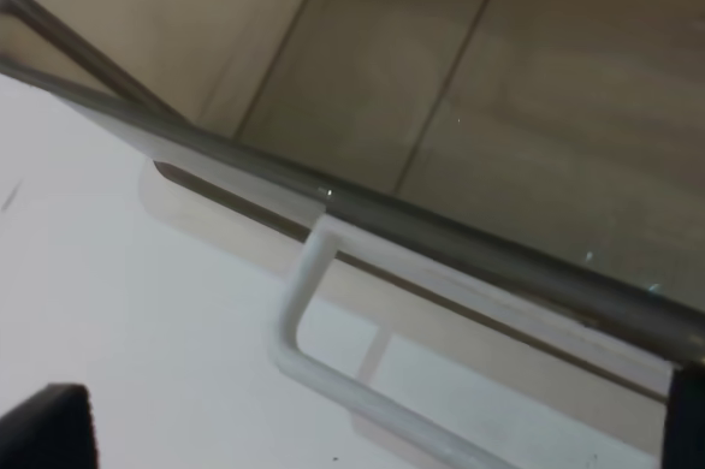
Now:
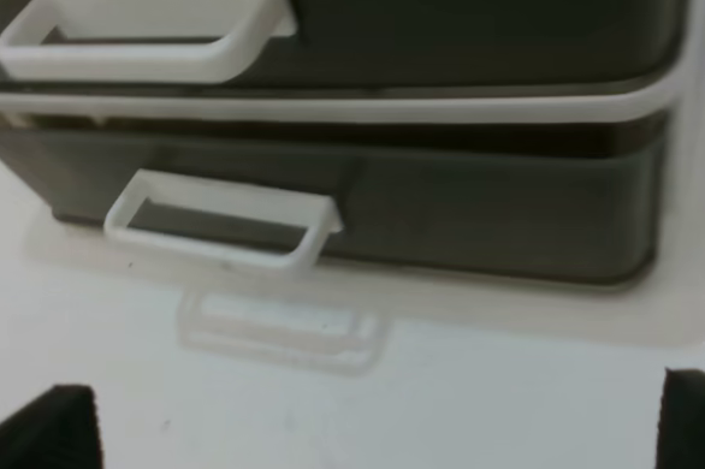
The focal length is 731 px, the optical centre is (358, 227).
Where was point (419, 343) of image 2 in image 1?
out of view
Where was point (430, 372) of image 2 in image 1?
out of view
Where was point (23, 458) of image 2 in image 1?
on the gripper
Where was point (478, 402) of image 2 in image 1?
out of view
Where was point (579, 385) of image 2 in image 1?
out of view
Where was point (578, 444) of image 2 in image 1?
out of view
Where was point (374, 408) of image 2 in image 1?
out of view
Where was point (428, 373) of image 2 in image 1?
out of view
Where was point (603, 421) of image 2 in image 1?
out of view
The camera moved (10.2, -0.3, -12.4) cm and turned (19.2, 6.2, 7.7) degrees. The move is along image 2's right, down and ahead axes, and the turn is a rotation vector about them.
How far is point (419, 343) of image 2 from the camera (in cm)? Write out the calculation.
In image 1: out of view, so can't triangulate
Depth ≈ 35.9 cm
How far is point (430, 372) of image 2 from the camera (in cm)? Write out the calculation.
In image 1: out of view, so can't triangulate
Depth ≈ 34.8 cm
